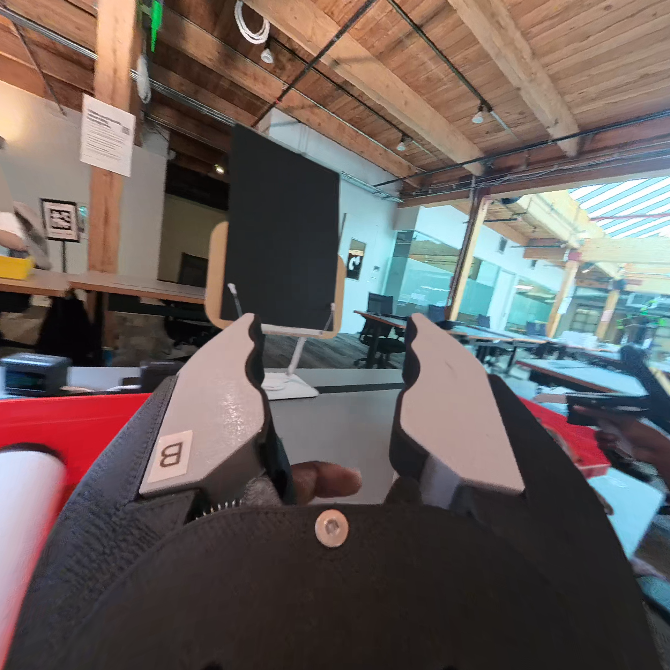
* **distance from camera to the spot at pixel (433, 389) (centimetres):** 8.3
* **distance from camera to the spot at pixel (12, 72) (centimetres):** 446.1
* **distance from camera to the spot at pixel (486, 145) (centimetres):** 418.7
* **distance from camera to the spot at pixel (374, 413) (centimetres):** 69.0
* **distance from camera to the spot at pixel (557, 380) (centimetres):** 170.3
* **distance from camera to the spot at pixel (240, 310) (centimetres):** 60.8
